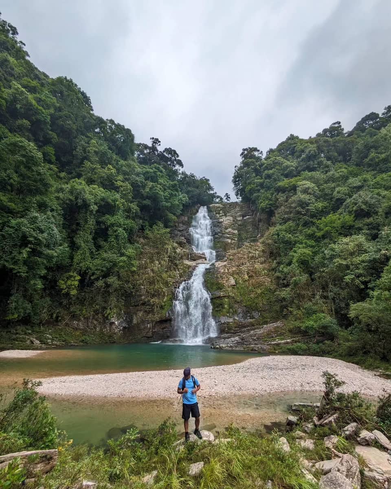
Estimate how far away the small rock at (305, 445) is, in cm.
408.6
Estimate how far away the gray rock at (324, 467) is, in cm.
325.6
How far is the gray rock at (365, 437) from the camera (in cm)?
397.9
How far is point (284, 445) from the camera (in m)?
3.992
